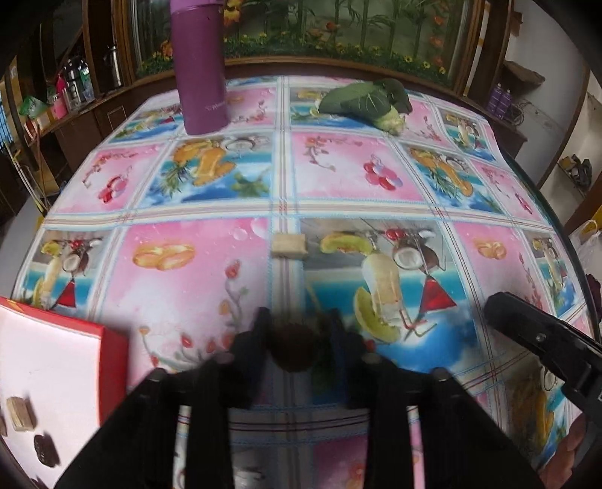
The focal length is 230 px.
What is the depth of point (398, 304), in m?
0.14
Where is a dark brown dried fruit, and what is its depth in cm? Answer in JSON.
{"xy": [294, 347], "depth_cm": 10.2}
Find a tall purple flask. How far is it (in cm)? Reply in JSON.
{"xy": [201, 67], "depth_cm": 18.2}
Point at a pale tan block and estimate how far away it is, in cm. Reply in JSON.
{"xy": [288, 245], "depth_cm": 13.8}
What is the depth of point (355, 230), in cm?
16.9
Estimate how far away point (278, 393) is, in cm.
10.6
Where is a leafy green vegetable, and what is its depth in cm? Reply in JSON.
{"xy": [369, 101], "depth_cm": 26.0}
